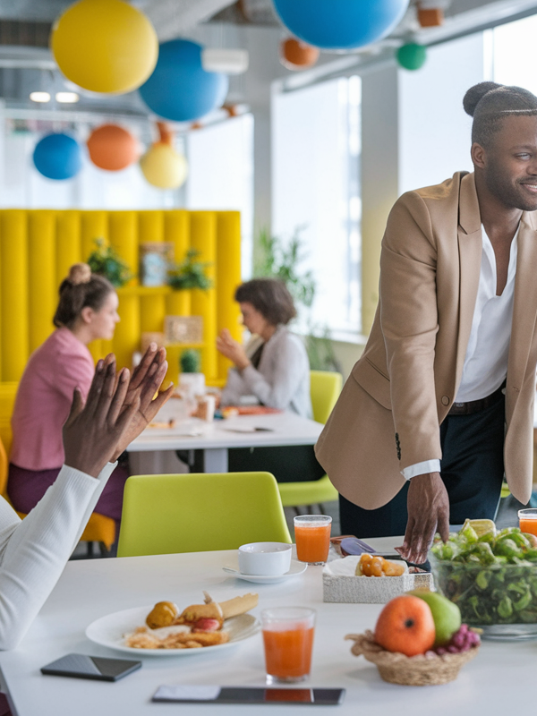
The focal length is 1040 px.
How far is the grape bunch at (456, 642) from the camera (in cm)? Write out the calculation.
Opposite edges: (439, 655), (471, 628)
Physical size ≈ 5.4 cm
Size in the image = √((471 - 439)² + (655 - 628)²) = 42 px
Distance = focal length × physical size / size in the image = 1040 × 5.4 / 42 = 133.7 cm
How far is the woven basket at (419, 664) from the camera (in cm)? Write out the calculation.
Opposite edges: (345, 636), (476, 654)
Physical size ≈ 16.7 cm
Size in the image = √((476 - 345)² + (654 - 636)²) = 132 px
Distance = focal length × physical size / size in the image = 1040 × 16.7 / 132 = 131.6 cm
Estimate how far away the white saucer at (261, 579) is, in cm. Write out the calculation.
Opposite edges: (225, 572), (307, 565)
Physical size ≈ 14.6 cm
Size in the image = √((307 - 225)² + (572 - 565)²) = 82 px
Distance = focal length × physical size / size in the image = 1040 × 14.6 / 82 = 185.2 cm
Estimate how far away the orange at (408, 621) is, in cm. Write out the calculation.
Opposite edges: (407, 594), (407, 655)
Physical size ≈ 7.8 cm
Size in the image = 655 - 594 = 61 px
Distance = focal length × physical size / size in the image = 1040 × 7.8 / 61 = 133.0 cm
